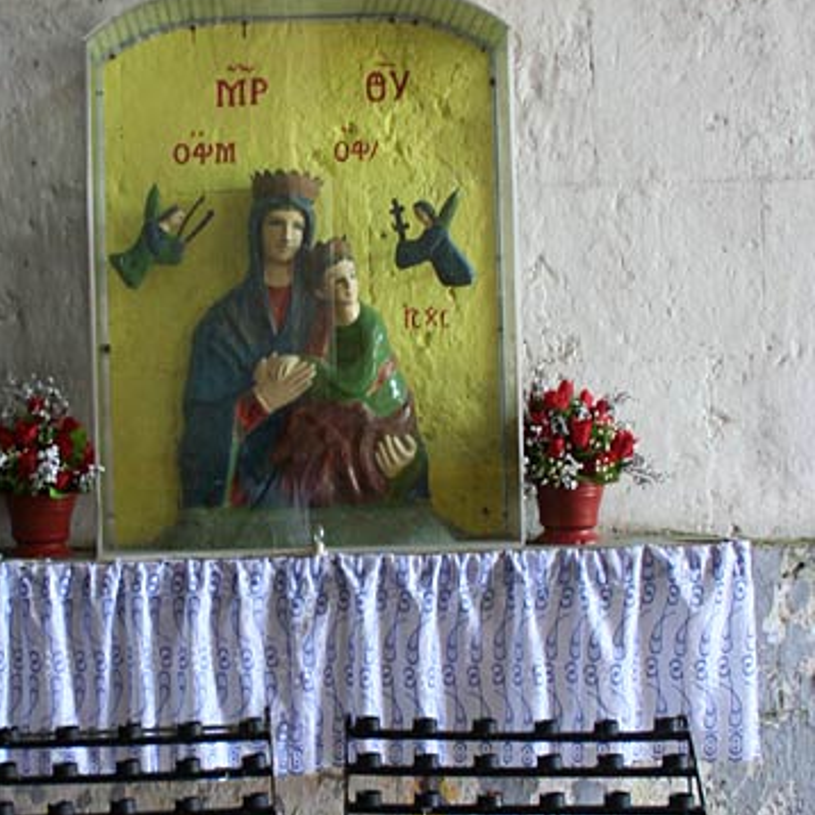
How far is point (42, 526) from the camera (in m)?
5.285
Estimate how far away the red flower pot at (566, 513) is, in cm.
527.7
